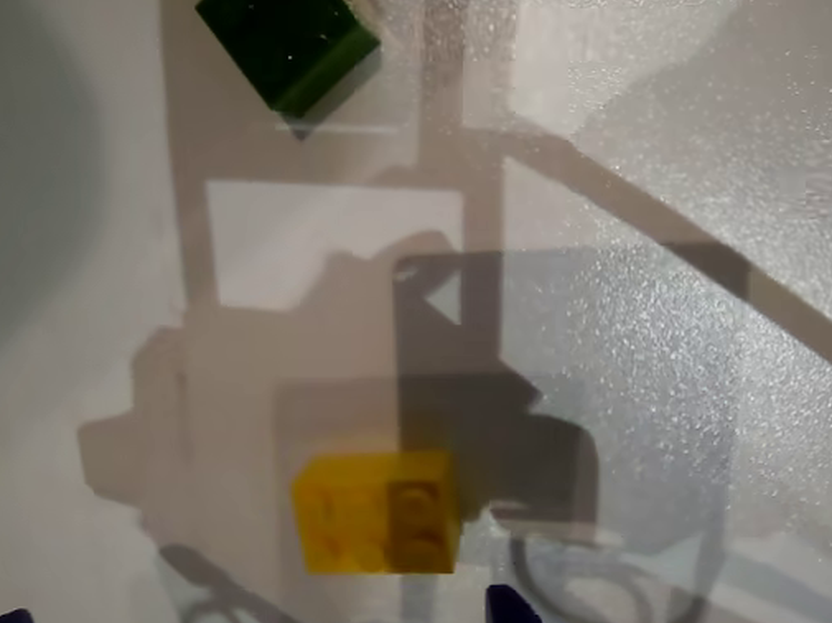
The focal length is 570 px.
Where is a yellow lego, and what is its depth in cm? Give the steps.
Position in the image: (373, 513)
Opposite edges: (376, 454), (376, 572)
Span in the image = 572 − 454 = 118 px
Actual span ≈ 1.9 cm
Depth = focal length × actual span / span in the image = 570 × 1.9 / 118 = 9.2 cm
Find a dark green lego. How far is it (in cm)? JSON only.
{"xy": [285, 25], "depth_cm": 7.7}
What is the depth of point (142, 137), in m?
0.09
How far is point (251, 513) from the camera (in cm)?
10.9
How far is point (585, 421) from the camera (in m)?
0.09
